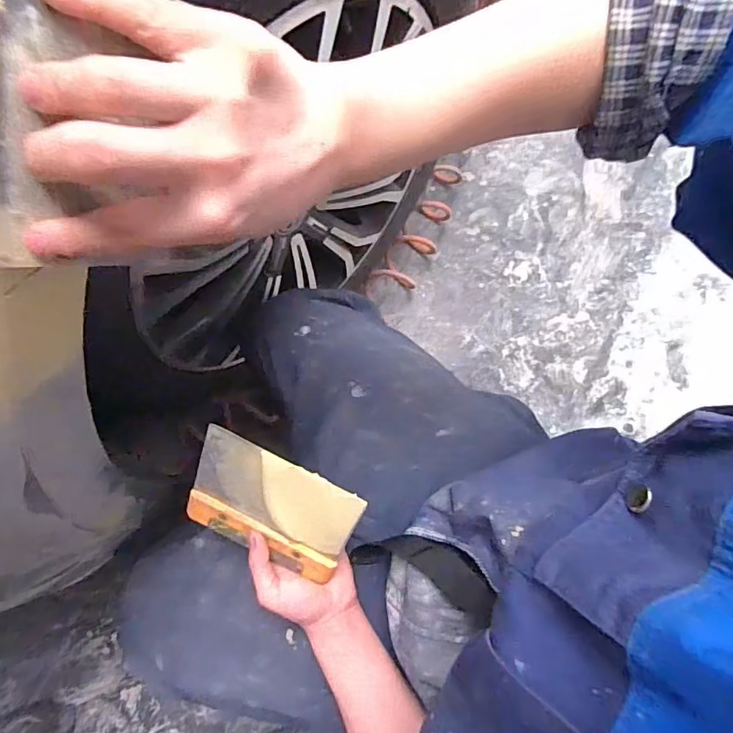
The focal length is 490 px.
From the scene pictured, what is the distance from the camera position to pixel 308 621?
444 millimetres

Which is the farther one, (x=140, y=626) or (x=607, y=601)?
(x=140, y=626)

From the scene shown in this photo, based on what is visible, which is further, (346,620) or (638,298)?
(638,298)

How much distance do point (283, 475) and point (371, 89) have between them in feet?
0.940

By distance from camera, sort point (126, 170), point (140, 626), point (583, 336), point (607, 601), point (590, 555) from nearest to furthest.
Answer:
point (126, 170), point (607, 601), point (590, 555), point (140, 626), point (583, 336)

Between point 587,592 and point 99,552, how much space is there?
49.6 cm

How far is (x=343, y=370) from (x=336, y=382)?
1.6 cm

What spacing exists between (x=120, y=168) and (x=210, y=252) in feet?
1.162

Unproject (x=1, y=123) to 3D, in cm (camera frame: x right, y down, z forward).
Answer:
(-14.8, -9.8, 19.4)

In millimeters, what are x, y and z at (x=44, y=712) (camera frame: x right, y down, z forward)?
(-507, 544, 705)

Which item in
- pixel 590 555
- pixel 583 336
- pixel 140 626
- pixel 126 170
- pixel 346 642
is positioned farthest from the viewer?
pixel 583 336

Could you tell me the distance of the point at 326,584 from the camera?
0.452 m

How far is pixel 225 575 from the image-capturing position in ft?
1.707

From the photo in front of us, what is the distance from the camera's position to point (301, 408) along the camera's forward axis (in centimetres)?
57.7

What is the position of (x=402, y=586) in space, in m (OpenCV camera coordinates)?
(0.032, 0.203, 0.440)

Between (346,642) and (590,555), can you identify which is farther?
(346,642)

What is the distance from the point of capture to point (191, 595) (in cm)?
53.8

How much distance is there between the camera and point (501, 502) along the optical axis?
440 mm

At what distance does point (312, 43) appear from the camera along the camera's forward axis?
44.2 cm

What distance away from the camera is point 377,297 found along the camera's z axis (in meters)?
0.948

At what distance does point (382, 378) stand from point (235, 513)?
0.222 m

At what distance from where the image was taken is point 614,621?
20.2 centimetres

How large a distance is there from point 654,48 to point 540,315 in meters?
0.780
